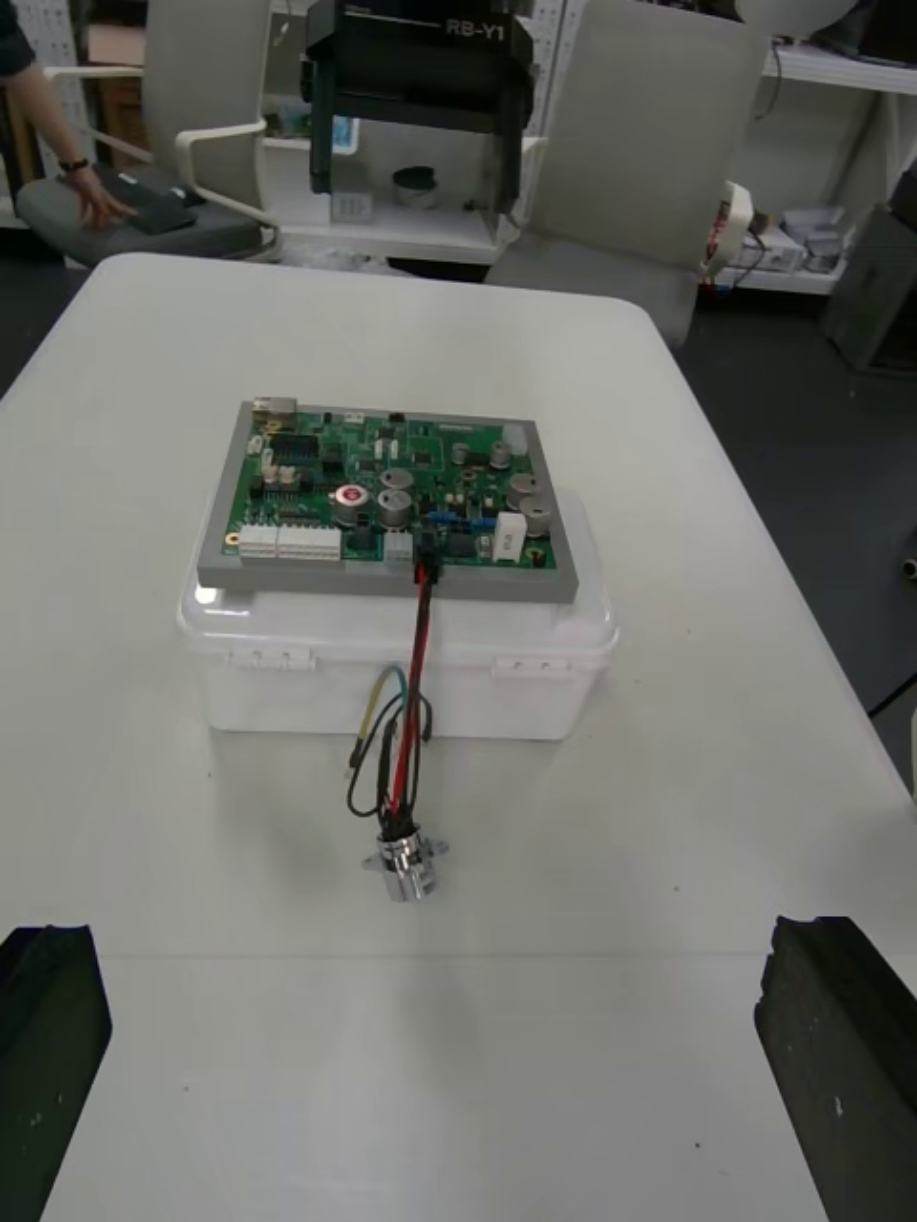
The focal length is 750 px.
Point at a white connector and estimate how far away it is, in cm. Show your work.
Location: (287, 541)
Edge pixels: (277, 541), (340, 544)
Apparent span = √((340 - 277)² + (544 - 541)²) = 63 px
True span ≈ 3.3 cm
Depth = focal length × true span / apparent span = 750 × 3.3 / 63 = 39.3 cm
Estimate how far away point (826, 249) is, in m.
2.60
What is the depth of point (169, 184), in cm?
181.0
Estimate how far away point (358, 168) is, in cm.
256.2
